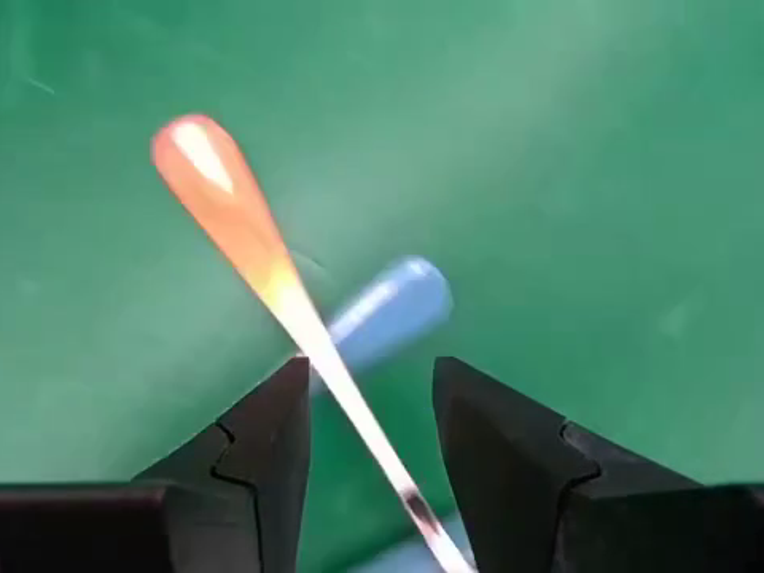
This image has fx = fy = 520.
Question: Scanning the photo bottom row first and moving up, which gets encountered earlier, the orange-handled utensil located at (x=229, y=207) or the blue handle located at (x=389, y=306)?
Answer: The blue handle

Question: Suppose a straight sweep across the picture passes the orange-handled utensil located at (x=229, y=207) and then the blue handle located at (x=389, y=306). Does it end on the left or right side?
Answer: Right

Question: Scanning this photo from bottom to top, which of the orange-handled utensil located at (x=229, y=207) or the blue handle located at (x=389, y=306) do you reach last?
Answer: The orange-handled utensil

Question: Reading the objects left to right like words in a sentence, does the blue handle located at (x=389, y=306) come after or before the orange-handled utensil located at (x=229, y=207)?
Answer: After

